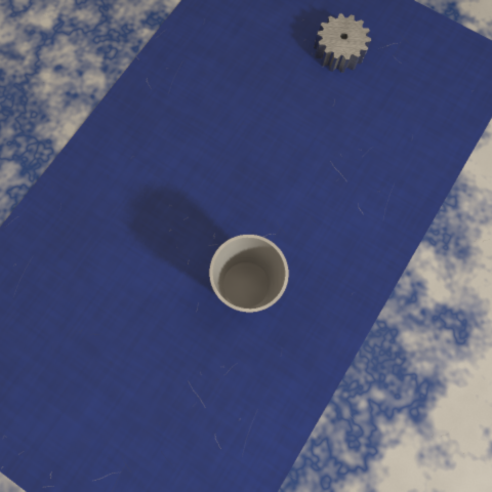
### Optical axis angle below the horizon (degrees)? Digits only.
75

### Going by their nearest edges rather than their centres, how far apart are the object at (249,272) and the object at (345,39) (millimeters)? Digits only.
182

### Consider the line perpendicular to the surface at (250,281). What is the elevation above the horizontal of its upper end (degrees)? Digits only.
90

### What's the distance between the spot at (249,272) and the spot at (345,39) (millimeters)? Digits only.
215

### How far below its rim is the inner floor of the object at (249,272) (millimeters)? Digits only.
47

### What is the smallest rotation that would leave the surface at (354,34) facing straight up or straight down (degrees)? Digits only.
0

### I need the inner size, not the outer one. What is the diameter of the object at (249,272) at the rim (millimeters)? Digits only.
48

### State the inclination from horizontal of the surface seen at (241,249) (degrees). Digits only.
82

